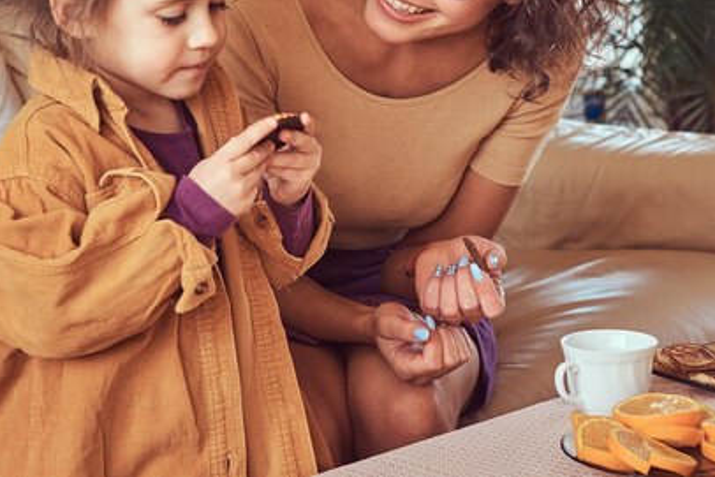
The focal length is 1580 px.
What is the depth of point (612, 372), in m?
1.59
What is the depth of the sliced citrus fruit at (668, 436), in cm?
148.6
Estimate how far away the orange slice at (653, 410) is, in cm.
151.4
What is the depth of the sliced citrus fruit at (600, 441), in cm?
146.2
